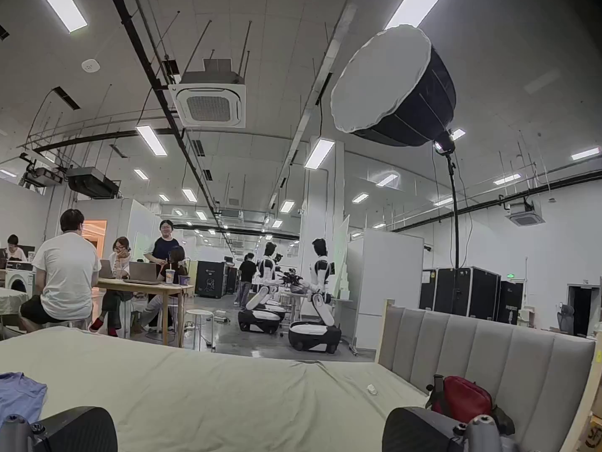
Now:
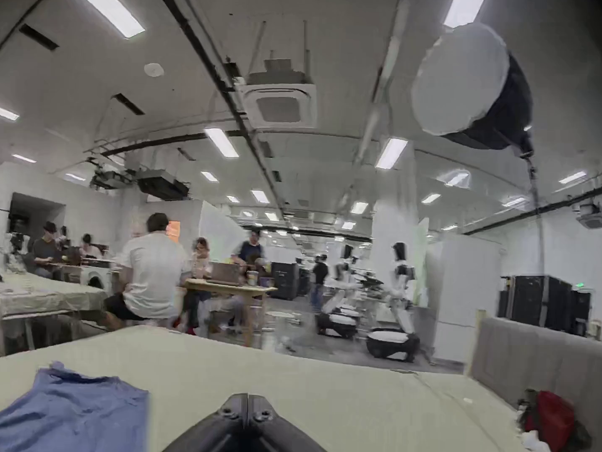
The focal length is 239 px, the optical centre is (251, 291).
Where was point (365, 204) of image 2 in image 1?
[293, 203]
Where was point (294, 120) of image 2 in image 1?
[223, 119]
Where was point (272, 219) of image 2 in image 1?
[202, 218]
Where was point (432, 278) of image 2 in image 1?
[353, 273]
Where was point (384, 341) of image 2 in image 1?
[304, 334]
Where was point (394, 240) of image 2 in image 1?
[315, 236]
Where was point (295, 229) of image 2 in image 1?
[225, 228]
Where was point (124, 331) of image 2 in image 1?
[37, 333]
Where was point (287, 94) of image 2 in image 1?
[218, 94]
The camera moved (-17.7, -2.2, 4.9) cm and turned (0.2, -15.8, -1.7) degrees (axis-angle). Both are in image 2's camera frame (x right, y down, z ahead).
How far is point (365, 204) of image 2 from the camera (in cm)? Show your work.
In image 1: (293, 203)
Lens distortion: too large to triangulate
Depth by eye ~ 634.4 cm
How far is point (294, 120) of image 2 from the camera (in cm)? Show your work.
In image 1: (223, 119)
Lens distortion: too large to triangulate
Depth by eye ~ 293.2 cm
